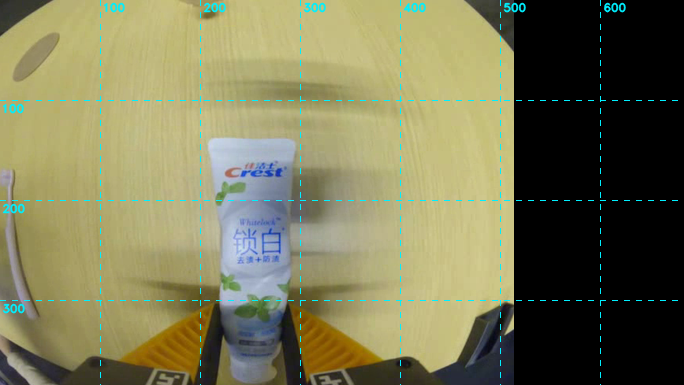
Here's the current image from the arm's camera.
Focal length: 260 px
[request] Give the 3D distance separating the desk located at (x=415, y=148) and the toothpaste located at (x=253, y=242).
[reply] Roughly 12.3 cm.
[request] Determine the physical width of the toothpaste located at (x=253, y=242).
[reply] Roughly 3.2 cm.
